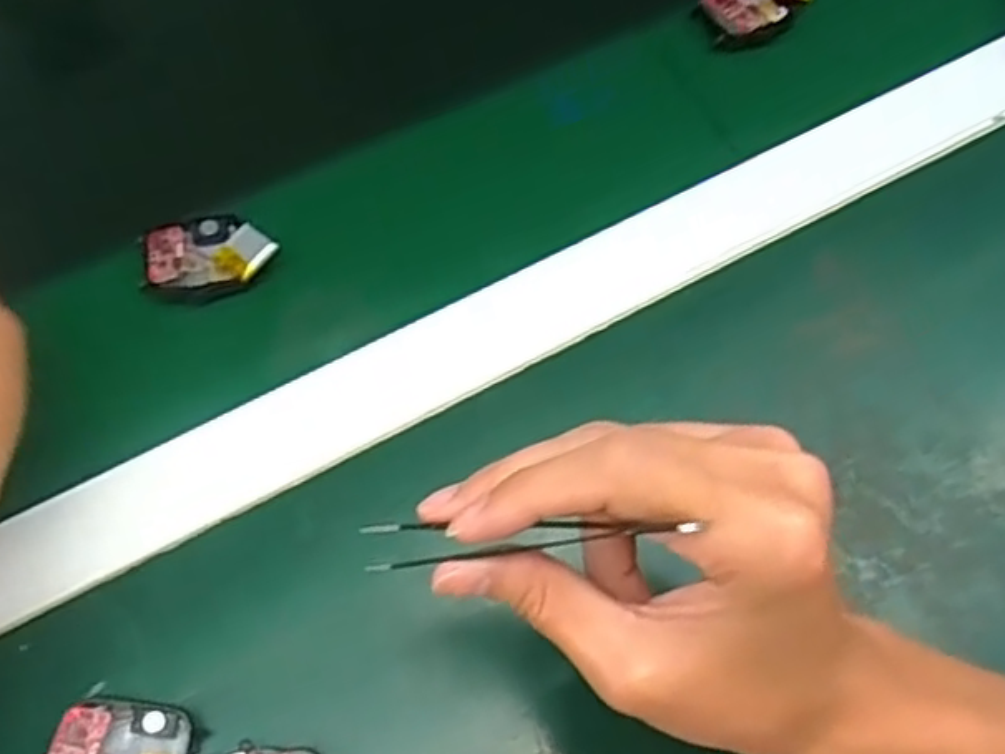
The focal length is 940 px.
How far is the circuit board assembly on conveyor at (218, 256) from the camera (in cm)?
40.1
